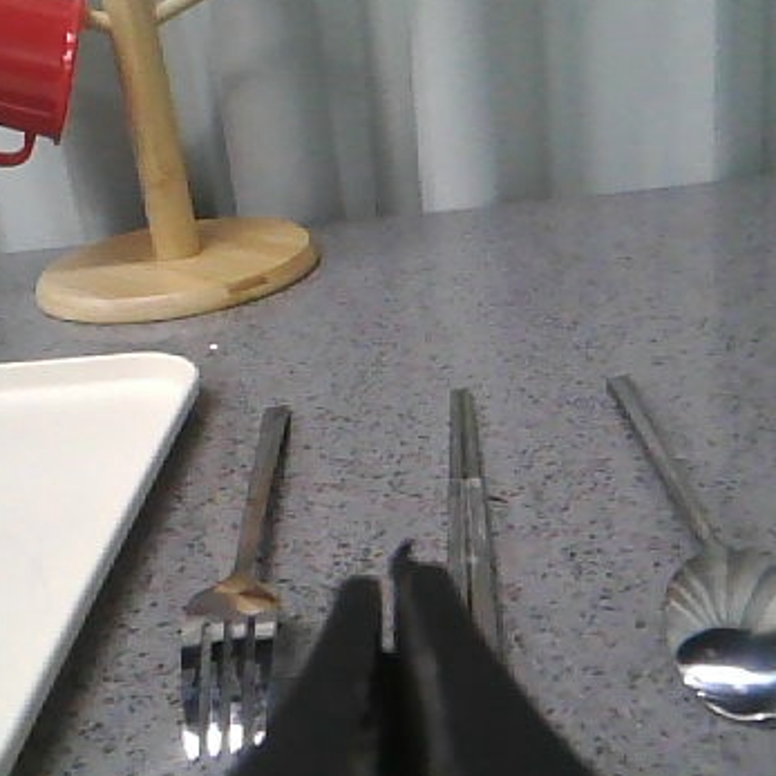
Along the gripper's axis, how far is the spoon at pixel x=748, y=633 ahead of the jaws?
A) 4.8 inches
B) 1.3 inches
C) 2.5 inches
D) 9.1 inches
A)
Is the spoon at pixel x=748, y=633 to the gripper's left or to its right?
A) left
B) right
B)
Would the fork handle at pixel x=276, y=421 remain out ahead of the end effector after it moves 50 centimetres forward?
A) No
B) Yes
A)
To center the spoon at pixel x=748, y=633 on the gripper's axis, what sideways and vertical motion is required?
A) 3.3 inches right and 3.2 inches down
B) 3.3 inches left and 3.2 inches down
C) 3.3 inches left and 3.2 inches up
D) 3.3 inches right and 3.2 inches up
A)
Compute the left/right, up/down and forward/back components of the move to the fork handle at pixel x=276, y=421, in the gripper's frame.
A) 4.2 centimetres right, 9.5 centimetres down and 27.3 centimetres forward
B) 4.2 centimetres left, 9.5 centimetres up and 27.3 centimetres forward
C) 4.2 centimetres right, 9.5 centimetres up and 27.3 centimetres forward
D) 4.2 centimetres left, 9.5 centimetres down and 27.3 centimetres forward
D)
